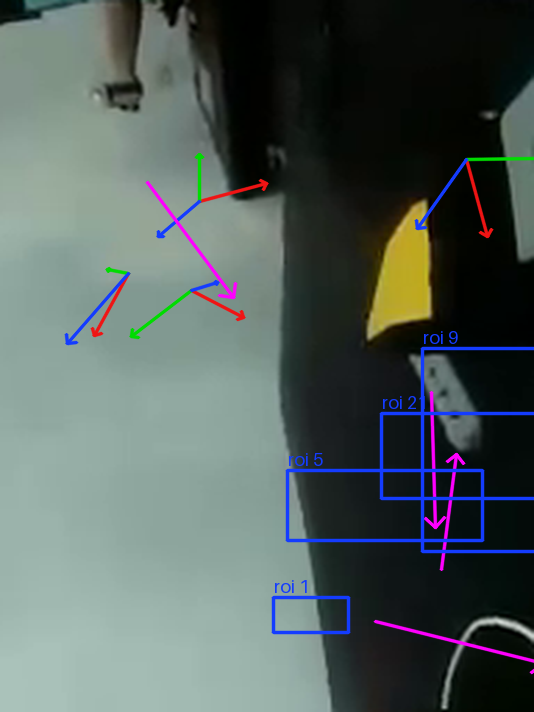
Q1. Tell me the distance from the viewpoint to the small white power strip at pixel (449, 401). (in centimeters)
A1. The camera is 29.0 centimetres from the small white power strip at pixel (449, 401).

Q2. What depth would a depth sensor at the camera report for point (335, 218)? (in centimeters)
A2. 51.7 centimetres from the camera.

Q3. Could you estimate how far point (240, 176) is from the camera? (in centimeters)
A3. Looks like 143.5 centimetres.

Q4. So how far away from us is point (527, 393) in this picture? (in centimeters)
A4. The camera is 22.6 centimetres from point (527, 393).

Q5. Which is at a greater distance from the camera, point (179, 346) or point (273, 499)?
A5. Point (179, 346).

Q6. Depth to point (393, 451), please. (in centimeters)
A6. I'd estimate 39.5 centimetres.

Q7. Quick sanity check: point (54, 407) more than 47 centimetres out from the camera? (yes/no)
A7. yes

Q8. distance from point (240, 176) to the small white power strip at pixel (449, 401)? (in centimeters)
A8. It's about 124.6 centimetres.

